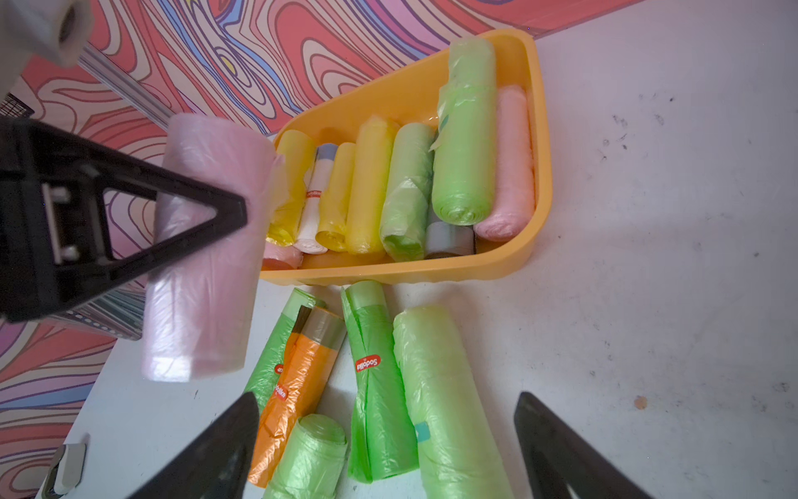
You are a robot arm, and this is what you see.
Distance, please: fingertips to the roll at (208, 259). Reply in plain English. -> I estimate 11.5 centimetres.
